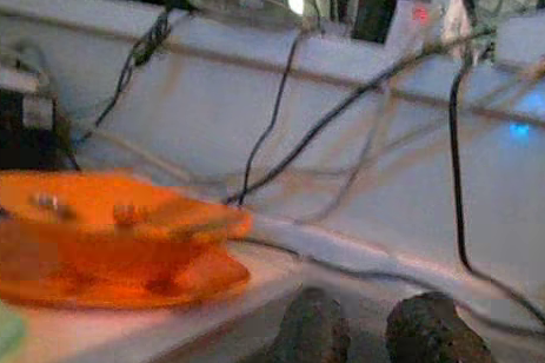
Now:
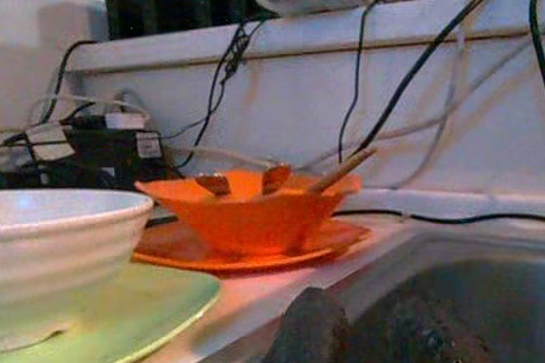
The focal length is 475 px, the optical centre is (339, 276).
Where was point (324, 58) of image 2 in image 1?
[249, 72]
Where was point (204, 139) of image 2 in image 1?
[107, 121]
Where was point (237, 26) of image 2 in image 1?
[162, 9]
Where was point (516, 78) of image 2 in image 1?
[431, 147]
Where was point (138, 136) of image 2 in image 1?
[26, 100]
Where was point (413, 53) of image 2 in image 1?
[341, 93]
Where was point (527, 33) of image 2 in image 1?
[451, 106]
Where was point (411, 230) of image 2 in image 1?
[301, 275]
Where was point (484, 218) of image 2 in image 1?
[380, 276]
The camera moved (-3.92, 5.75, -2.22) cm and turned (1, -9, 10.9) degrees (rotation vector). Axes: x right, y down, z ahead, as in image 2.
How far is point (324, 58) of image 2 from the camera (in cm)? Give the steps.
Same point in image 1: (249, 72)
Lens distortion: small
Without the rotation = (249, 72) rotated by (-1, 9, -10.9) degrees = (290, 99)
Disparity in y = 99 − 58 = 41 px
Pixels from centre = 99 − 276 = -177 px
Depth = (focal length × move down − pixels from centre × move ahead) / disparity = (475 × 5.75 − (-177) × (-2.22)) / 41 = (2731.25 − 392.94) / 41 = 2338.31 / 41 = 57.0 cm
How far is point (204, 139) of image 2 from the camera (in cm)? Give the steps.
Same point in image 1: (107, 121)
Lens distortion: small
Without the rotation = (107, 121) rotated by (-1, 9, -10.9) degrees = (172, 176)
Disparity in y = 176 − 139 = 37 px
Pixels from centre = 176 − 276 = -100 px
Depth = (focal length × move down − pixels from centre × move ahead) / disparity = (475 × 5.75 − (-100) × (-2.22)) / 37 = (2731.25 − 222) / 37 = 2509.25 / 37 = 67.8 cm
